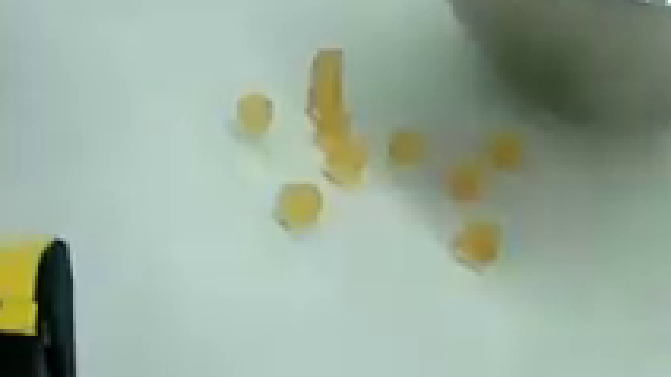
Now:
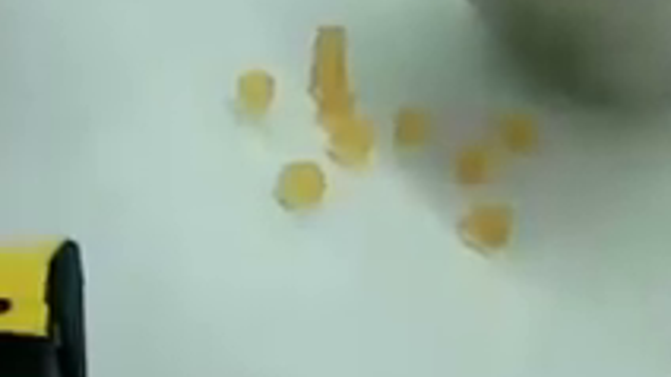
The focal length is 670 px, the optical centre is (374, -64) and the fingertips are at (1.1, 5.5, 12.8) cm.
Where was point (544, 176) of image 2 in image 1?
[532, 195]
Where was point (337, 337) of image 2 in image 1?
[331, 351]
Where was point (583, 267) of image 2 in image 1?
[572, 282]
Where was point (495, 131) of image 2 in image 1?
[485, 150]
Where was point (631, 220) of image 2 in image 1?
[615, 238]
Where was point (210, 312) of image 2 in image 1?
[209, 327]
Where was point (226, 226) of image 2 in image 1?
[224, 245]
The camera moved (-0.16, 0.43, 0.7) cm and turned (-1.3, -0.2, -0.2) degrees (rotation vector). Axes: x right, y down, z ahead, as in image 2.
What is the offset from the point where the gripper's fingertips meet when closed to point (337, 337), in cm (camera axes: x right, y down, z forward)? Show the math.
Match in image 1: (331, 351)
Lens distortion: too large to triangulate
Depth ≈ 15.5 cm
Right of the camera ≈ -1.0 cm
Down from the camera ≈ 10.7 cm
Offset = (right, down, depth) − fingertips = (-1.0, 10.7, 15.5) − (1.1, 5.5, 12.8) = (-2.1, 5.2, 2.7) cm
Between the fingers? no
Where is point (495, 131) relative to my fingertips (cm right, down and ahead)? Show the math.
Match in image 1: (485, 150)
Lens distortion: small
Without the rotation = (485, 150) rotated by (1.3, 0.2, 0.2) degrees = (486, 134)
Disparity in x = 486 − 495 = -9 px, too small to triangulate
Depth ≈ 25.3 cm
Right of the camera ≈ 4.8 cm
Down from the camera ≈ 7.7 cm
Offset = (right, down, depth) − fingertips = (4.8, 7.7, 25.3) − (1.1, 5.5, 12.8) = (3.7, 2.2, 12.5) cm
Between the fingers? no
